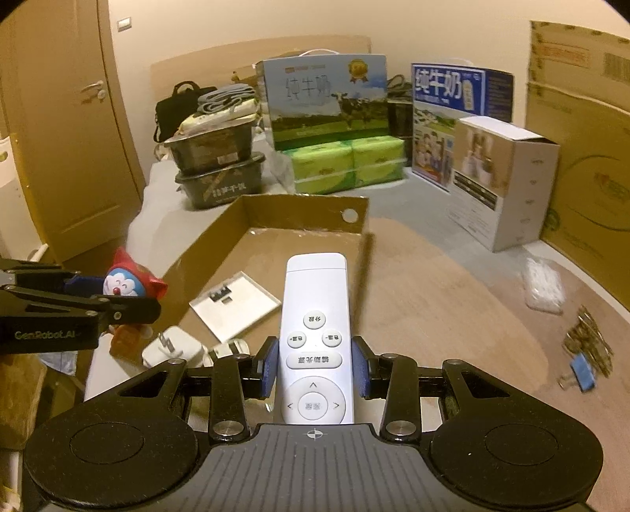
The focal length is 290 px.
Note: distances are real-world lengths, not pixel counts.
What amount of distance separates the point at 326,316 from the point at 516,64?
125.8 cm

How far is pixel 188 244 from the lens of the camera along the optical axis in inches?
19.57

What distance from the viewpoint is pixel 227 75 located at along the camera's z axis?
1268 mm

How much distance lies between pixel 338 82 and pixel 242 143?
239mm

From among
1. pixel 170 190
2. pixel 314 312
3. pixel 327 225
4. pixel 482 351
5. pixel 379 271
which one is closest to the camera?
pixel 314 312

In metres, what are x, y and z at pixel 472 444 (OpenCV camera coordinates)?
(0.033, 0.036, 0.047)

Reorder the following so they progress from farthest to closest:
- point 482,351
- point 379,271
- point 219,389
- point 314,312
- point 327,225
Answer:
point 327,225 → point 379,271 → point 482,351 → point 314,312 → point 219,389

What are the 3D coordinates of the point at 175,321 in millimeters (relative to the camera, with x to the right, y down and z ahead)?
(-169, 60, 331)

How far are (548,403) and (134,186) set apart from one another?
1.955 meters

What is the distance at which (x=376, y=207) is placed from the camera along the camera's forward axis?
1.756 ft

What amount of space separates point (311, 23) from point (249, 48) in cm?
42.6

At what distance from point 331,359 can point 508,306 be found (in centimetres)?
29.7

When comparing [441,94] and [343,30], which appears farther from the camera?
[343,30]

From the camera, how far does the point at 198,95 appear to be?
1.230 m

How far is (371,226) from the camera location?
18.94 inches

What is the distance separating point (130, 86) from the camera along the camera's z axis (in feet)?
3.782

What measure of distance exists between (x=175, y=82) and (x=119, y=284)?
1576 mm

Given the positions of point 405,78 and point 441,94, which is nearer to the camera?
point 441,94

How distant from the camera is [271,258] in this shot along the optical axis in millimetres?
428

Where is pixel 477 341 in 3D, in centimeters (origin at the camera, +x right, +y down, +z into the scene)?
(17.8, 7.4, 27.8)

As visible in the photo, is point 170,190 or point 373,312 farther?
point 170,190

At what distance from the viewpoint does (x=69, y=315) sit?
9.5cm

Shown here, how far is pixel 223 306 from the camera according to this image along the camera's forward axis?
350 millimetres
